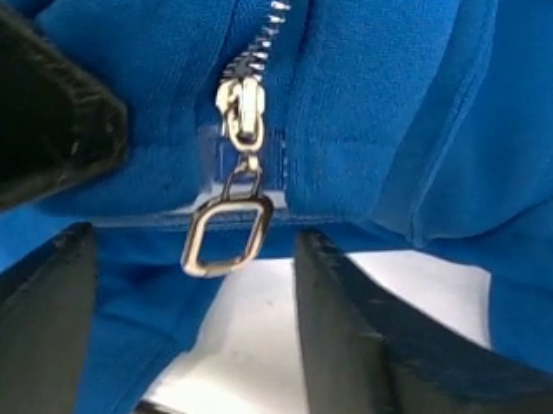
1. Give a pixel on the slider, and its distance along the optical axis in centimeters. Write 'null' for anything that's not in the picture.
(242, 115), 12.3 cm
